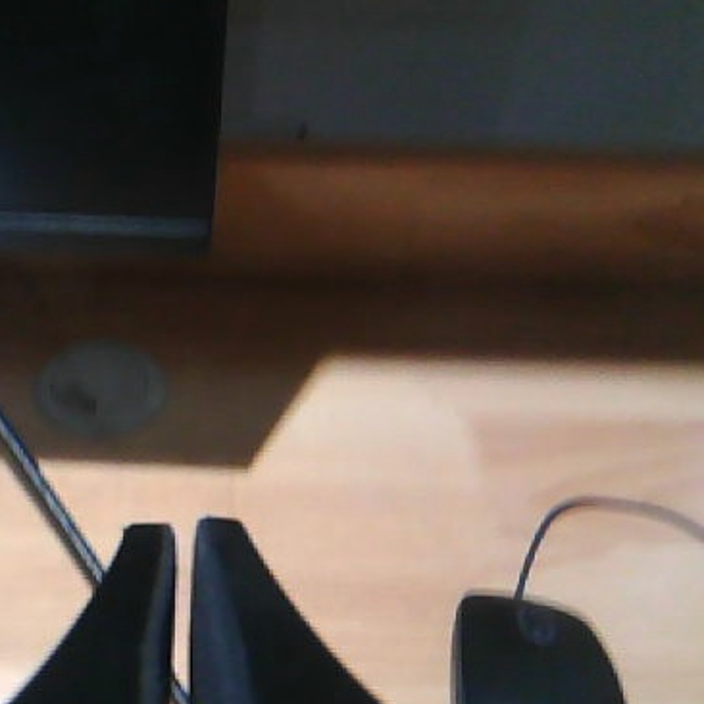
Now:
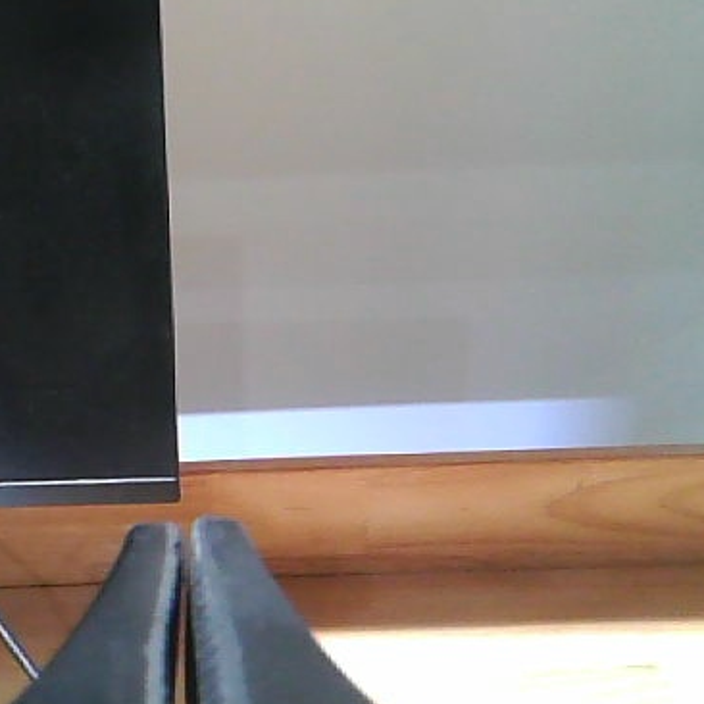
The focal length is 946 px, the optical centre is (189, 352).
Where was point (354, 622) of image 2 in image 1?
[389, 346]
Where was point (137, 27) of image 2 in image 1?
out of view
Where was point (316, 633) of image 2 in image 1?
[340, 359]
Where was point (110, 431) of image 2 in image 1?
[118, 158]
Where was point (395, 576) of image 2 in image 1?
[436, 288]
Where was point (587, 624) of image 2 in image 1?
[656, 366]
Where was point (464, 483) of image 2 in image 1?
[546, 190]
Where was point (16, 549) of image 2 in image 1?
out of view
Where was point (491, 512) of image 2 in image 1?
[569, 225]
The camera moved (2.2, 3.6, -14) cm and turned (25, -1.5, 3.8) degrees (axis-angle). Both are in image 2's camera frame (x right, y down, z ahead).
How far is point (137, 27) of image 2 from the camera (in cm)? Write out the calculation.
In image 1: out of view, so can't triangulate
Depth ~ 39.6 cm
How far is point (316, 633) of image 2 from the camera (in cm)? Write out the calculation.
In image 1: (340, 359)
Lens distortion: small
Without the rotation = (340, 359) rotated by (-25, 1.5, -3.8) degrees = (398, 790)
Disparity in y = 790 - 633 = 157 px
Pixels from centre = 790 - 352 = 438 px
Depth = (focal length * move down - pixels from centre * move ahead) / disparity = (946 * 3.6 - 438 * (-14)) / 157 = (3405.6 - (-6132)) / 157 = 9537.6 / 157 = 60.7 cm
